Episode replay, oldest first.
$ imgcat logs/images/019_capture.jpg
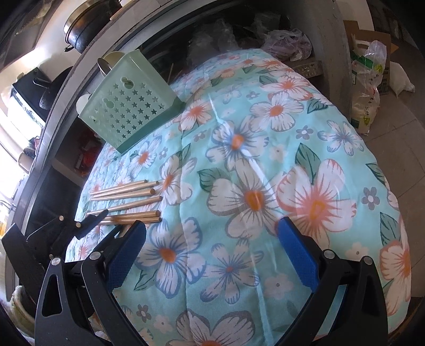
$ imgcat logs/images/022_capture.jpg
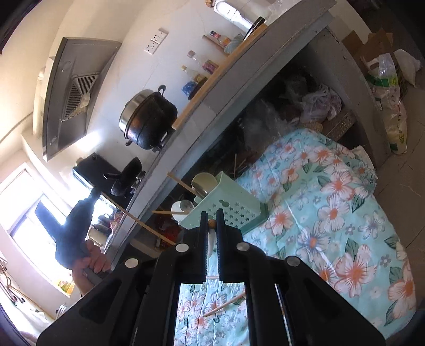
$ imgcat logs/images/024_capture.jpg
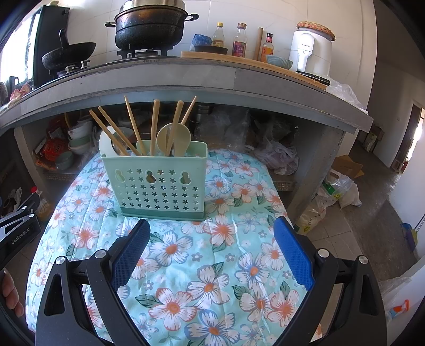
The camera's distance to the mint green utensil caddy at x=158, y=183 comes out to 264 mm.
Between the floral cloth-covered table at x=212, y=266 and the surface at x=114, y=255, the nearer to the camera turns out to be the surface at x=114, y=255.
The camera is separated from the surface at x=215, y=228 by 297 mm.
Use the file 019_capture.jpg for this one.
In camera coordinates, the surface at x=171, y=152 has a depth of 199 mm.
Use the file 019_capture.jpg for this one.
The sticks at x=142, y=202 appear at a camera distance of 177 mm.
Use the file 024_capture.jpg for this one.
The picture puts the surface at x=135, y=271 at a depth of 214 mm.
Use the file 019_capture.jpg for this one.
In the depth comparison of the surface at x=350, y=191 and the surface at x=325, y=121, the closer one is the surface at x=350, y=191.
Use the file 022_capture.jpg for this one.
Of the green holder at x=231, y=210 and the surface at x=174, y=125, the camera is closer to the green holder at x=231, y=210.
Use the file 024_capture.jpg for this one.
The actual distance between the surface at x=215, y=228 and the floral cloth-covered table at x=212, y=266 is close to 76 mm.
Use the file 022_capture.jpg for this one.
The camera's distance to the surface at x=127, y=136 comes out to 715 mm.
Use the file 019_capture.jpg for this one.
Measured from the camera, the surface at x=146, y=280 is 117 mm away.
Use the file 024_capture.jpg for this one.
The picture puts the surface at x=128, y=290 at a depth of 184 mm.
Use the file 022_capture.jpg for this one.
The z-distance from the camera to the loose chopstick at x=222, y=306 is 260 mm.
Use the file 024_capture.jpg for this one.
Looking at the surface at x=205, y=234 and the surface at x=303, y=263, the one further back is the surface at x=205, y=234.
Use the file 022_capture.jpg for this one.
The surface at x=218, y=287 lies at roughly 318 mm from the camera.
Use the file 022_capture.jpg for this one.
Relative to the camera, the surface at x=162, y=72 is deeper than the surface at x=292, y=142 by 418 mm.
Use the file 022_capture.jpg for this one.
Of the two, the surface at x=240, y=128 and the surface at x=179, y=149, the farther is the surface at x=240, y=128.
